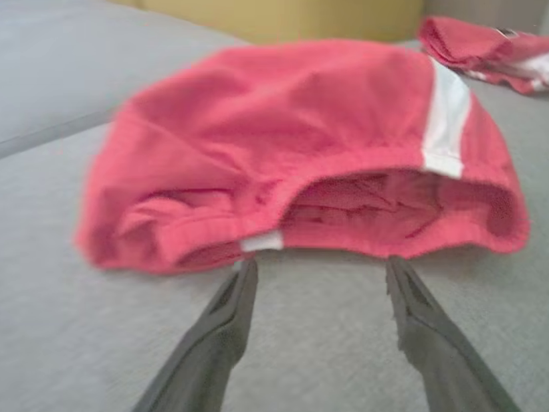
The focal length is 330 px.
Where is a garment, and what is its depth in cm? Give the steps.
Position in the image: (315, 144)
Endpoints: (92, 166), (503, 141)
Apparent size = sqrt((503 - 92)^2 + (166 - 141)^2) = 412 px
Real size: about 21.9 cm
Depth = focal length * real size / apparent size = 330 * 21.9 / 412 = 17.5 cm
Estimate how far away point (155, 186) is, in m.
0.157
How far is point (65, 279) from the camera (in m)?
0.172
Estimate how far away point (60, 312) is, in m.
0.157
